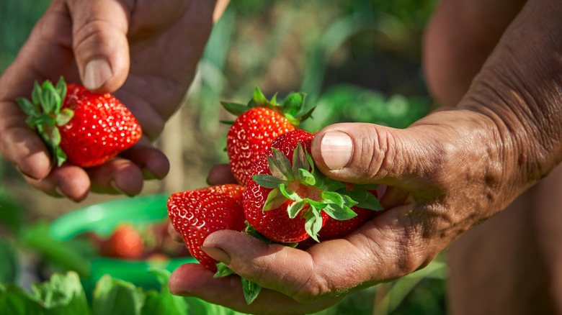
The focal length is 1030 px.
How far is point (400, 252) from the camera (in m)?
0.506
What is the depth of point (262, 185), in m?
0.458
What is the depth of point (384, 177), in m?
0.470
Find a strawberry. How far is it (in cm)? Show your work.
Position in the image: (296, 193)
Edges: (248, 180), (378, 209)
Size in pixels = sqrt((378 - 248)^2 + (209 - 180)^2) = 133 px
Physical size: about 6.0 cm
Distance = focal length * physical size / size in pixels = 1030 * 6.0 / 133 = 46.5 cm
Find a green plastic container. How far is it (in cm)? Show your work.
Position in the image: (106, 226)
Edges: (62, 216), (196, 262)
Size in pixels = sqrt((196 - 62)^2 + (262 - 216)^2) = 142 px
Physical size: about 12.7 cm
Distance = focal length * physical size / size in pixels = 1030 * 12.7 / 142 = 92.1 cm
